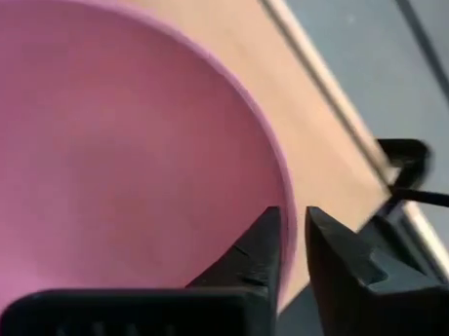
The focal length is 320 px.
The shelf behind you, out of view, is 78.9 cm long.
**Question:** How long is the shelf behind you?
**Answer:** The shelf behind me is 78.9 cm long.

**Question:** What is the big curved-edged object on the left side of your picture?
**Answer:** A pink plate or shallow dish

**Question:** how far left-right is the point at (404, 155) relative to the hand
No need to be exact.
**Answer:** Right: 11 centimeters.

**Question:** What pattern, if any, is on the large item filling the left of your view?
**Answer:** None, it's plain

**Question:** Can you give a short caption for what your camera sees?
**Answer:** A black gripper reaches the rim of a round pink plate on a tan tabletop.

